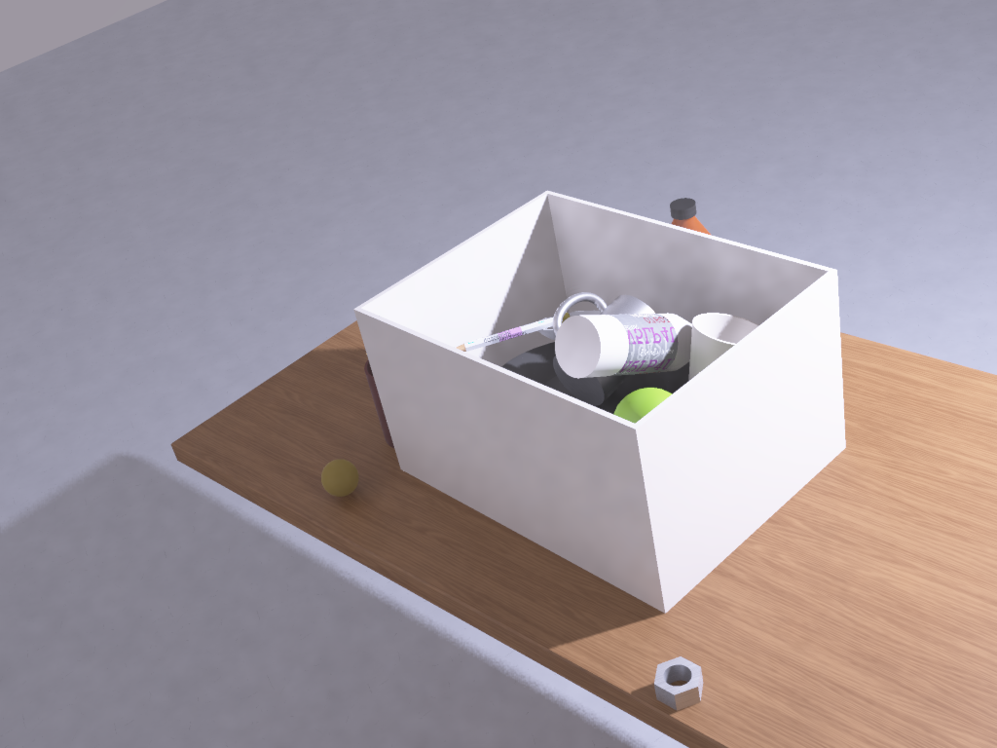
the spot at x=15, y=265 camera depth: 375cm
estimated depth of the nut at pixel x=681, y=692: 109cm
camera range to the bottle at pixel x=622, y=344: 120cm
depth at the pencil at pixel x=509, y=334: 142cm
